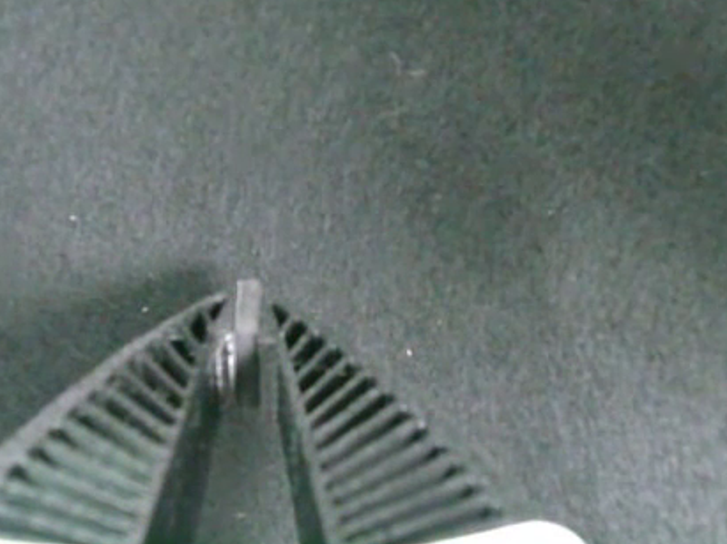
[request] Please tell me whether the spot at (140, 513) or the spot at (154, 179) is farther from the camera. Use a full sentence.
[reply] Between the spot at (140, 513) and the spot at (154, 179), the greater distance from the camera belongs to the spot at (154, 179).
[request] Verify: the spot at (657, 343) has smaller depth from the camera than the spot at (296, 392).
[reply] Nope
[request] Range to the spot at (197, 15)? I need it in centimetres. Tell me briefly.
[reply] The depth of the spot at (197, 15) is 13.3 cm.
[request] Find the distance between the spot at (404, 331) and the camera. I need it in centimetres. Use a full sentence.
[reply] The spot at (404, 331) lies at roughly 13.2 cm from the camera.
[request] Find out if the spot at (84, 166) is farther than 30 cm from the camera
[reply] Nope
